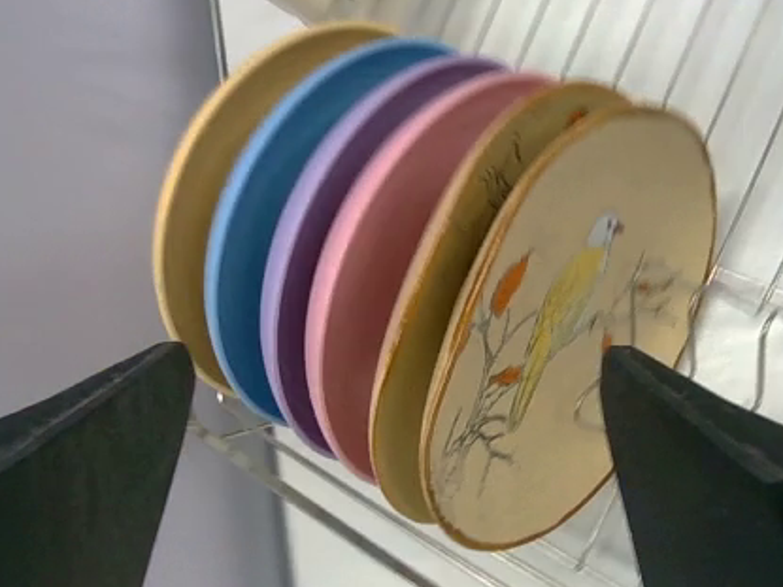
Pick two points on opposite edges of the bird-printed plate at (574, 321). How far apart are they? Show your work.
Actual size ~ 18.7 cm
Edges: (469, 546), (667, 111)
Size in pixels = sqrt((667 - 469)**2 + (546 - 111)**2) = 478 px
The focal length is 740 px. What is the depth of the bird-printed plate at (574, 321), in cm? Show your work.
Distance = focal length * actual size / size in pixels = 740 * 18.7 / 478 = 28.9 cm
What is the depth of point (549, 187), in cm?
25.9
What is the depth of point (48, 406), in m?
0.107
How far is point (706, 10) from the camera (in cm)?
41.8
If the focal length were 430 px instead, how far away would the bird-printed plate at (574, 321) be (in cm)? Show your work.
Distance = focal length * actual size / size in pixels = 430 * 18.7 / 478 = 16.8 cm
